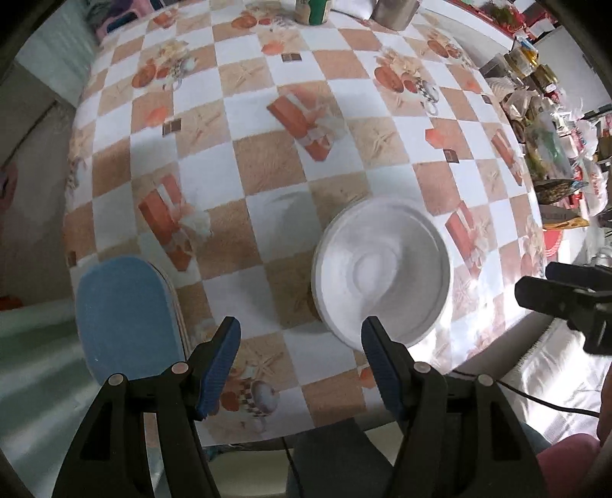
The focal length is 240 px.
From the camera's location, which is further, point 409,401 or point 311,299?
point 311,299

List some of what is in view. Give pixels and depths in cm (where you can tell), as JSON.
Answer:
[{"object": "tablecloth", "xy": [267, 161], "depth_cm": 22.6}, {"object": "blue plate", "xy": [126, 318], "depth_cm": 19.3}, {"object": "metal pot", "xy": [394, 9]}, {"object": "white bowl", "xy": [382, 274], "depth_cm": 22.9}]

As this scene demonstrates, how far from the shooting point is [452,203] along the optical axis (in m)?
0.244

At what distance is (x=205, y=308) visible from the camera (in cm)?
21.9

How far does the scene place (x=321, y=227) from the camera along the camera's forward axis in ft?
0.752

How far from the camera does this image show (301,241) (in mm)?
227

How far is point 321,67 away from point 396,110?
0.366 ft

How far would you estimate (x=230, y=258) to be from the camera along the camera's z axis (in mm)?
222

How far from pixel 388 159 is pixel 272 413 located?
0.313 metres

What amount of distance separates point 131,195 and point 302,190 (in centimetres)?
19.3

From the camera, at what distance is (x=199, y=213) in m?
0.219

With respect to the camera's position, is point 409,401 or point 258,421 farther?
point 258,421

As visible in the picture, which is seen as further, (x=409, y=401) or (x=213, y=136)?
(x=213, y=136)

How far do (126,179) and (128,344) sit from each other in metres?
0.186

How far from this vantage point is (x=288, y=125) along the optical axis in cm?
22.7

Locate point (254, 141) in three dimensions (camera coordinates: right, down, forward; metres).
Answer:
(-0.049, -0.128, 0.224)

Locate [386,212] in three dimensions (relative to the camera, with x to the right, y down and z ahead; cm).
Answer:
(7.6, -4.4, 19.7)

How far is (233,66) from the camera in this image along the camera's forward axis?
21.8 centimetres
